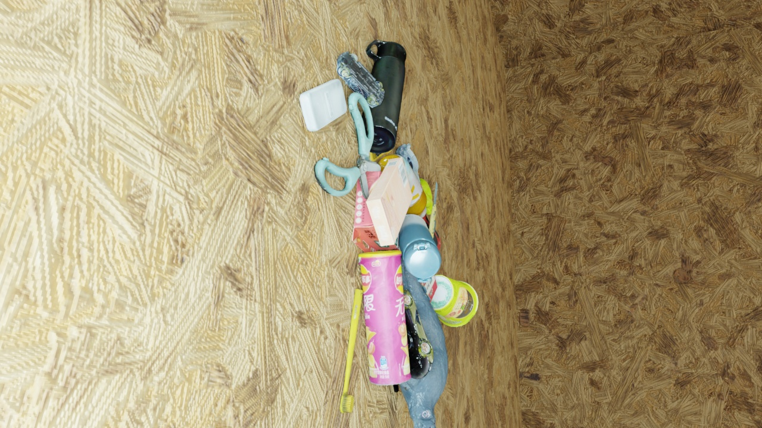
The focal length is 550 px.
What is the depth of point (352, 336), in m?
0.82
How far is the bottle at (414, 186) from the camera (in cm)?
107.1
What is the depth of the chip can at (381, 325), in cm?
89.7
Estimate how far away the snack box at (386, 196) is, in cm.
91.1
